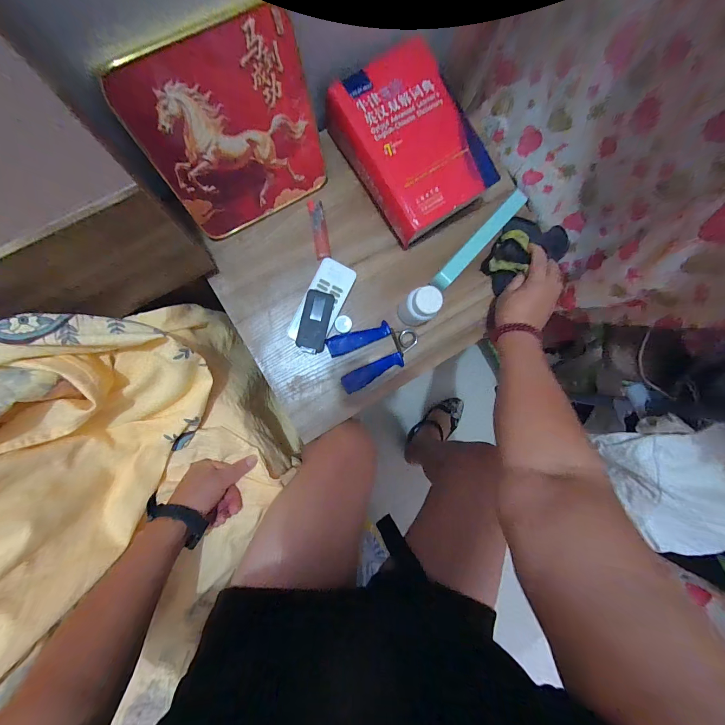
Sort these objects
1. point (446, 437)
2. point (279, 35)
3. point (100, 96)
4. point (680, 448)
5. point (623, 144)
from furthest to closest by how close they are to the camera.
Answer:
point (446, 437), point (680, 448), point (623, 144), point (279, 35), point (100, 96)

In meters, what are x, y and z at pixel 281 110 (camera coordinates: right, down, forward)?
(-0.096, -0.298, 0.367)

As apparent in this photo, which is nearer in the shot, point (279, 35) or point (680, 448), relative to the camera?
point (279, 35)

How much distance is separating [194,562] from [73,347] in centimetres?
32.3

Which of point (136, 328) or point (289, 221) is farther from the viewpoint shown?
point (289, 221)

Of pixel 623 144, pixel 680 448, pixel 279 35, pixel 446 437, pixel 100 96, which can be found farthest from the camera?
pixel 446 437

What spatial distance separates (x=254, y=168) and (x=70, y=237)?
0.22m

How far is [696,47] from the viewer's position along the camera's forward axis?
0.953 ft

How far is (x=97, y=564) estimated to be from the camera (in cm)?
35.7

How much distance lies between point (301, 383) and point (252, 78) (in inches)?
14.24

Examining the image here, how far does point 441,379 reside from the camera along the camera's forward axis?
985 mm

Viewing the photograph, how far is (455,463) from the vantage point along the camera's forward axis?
0.52 meters

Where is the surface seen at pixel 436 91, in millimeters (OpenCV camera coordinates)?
(99, -363, 416)

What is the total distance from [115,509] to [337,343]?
350 mm

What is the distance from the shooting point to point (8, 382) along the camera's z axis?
11.99 inches

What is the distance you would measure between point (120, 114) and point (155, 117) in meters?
0.03

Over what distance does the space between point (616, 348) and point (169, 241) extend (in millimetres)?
681

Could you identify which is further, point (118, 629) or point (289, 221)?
point (289, 221)

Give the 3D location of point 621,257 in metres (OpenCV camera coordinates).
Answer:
(0.300, -0.122, 0.360)

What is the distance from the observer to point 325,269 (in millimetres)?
457

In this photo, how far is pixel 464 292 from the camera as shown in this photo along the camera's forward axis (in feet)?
1.64

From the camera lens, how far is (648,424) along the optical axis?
1.658 feet

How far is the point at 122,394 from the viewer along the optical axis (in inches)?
15.22
